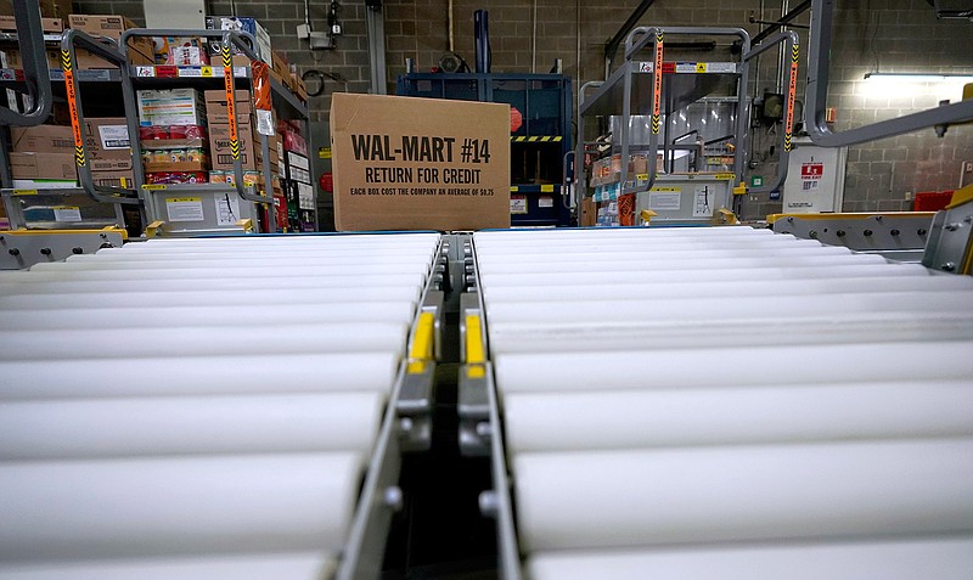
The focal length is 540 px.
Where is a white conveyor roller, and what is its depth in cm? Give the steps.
Pixel: (696, 274)
Edge pixels: (481, 277), (926, 270)
Size in the image = √((926 - 481)² + (277 - 270)²) = 445 px
True size ≈ 69.4 cm
Distance = focal length · true size / size in the image = 540 · 69.4 / 445 = 84.2 cm
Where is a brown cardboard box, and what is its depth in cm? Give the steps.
Pixel: (418, 163)
Edge pixels: (332, 155), (509, 172)
Size in the image = √((509 - 332)² + (172 - 155)²) = 178 px
True size ≈ 47.5 cm
Distance = focal length · true size / size in the image = 540 · 47.5 / 178 = 144.1 cm
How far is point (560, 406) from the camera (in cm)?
57.2
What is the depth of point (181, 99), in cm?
209.6
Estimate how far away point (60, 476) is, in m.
0.528
